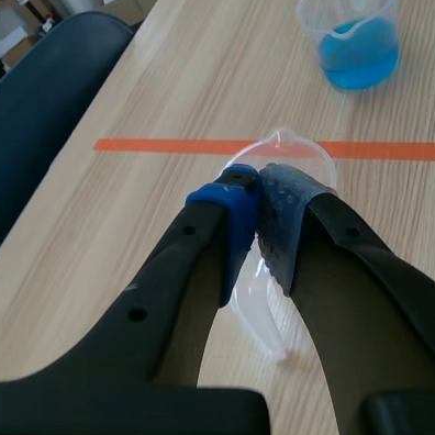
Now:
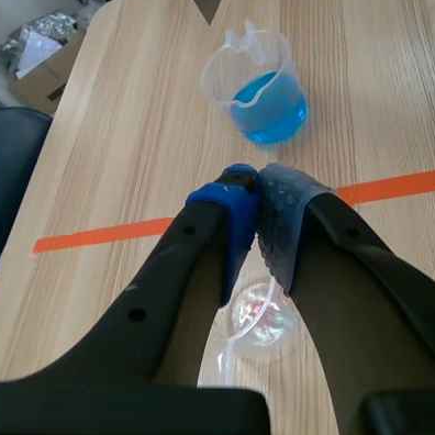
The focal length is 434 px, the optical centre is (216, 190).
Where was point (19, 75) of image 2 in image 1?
[105, 0]
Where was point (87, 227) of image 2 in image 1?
[148, 136]
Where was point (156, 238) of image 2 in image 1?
[214, 157]
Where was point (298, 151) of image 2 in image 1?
[377, 100]
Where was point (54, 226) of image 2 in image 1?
[117, 130]
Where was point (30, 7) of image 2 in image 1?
out of view
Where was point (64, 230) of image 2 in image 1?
[126, 134]
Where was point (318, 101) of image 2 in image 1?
[410, 57]
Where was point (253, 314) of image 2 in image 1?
hidden
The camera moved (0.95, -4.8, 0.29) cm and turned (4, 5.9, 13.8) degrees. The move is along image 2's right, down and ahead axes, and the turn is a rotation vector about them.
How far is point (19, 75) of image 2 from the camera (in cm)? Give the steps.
Same point in image 1: (105, 0)
Lens distortion: small
With the camera's turn undone = (105, 0) rotated by (-4, -5.9, -13.8) degrees = (20, 66)
Disparity in y = 66 - 75 = -9 px, too small to triangulate
Depth by eye ≈ 209.9 cm
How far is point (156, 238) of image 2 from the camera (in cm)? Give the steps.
Same point in image 1: (214, 157)
Lens distortion: small
With the camera's turn undone = (214, 157) rotated by (-4, -5.9, -13.8) degrees = (165, 194)
Disparity in y = 194 - 238 = -44 px
Pixels from centre = 194 - 190 = 4 px
Depth = (focal length × move down - pixels from centre × move ahead) / disparity = (434 × (-4.8) - 4 × 0.29) / (-44) = (-2083.2 - 1.16) / (-44) = -2084.36 / (-44) = 47.4 cm
